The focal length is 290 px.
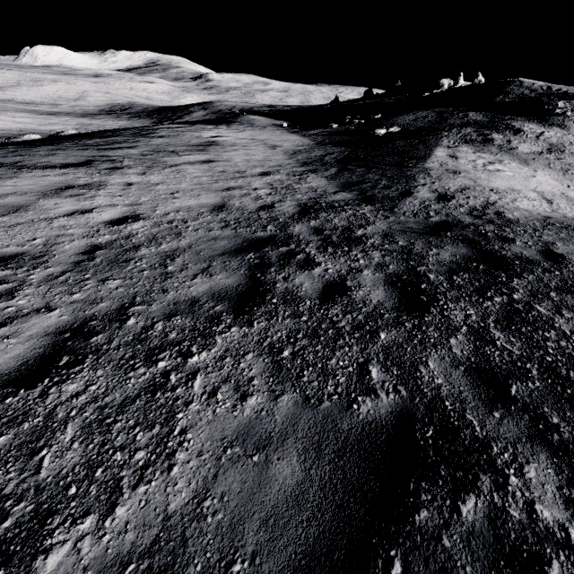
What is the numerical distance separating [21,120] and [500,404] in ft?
230

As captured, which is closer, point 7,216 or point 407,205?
point 7,216

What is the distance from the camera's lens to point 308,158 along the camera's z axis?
13.7m

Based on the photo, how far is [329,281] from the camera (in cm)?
419

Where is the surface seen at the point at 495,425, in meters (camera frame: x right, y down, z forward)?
(1.62, 1.08, 2.24)

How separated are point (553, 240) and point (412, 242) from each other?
2.84 metres

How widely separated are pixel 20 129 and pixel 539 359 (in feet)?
203

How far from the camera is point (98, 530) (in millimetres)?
1663

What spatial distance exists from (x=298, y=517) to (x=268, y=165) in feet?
39.7

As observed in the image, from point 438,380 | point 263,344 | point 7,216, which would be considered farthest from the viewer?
point 7,216

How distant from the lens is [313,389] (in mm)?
2533

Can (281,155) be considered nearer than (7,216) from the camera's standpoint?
No

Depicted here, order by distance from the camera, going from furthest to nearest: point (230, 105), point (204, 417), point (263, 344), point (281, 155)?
1. point (230, 105)
2. point (281, 155)
3. point (263, 344)
4. point (204, 417)

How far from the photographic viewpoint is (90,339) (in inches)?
119

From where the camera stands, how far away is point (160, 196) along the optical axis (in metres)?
7.50

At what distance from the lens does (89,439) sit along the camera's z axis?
2.12 meters

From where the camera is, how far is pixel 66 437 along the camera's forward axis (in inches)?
83.7

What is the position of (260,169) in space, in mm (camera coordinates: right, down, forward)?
(-1020, -4511, 11062)

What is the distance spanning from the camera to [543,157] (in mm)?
14398

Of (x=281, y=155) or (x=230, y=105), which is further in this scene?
(x=230, y=105)

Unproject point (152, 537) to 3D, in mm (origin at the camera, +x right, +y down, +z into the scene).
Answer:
(-767, 1434, 1642)

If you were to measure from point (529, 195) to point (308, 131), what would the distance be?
61.5ft

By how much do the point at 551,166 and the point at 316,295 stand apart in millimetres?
16297
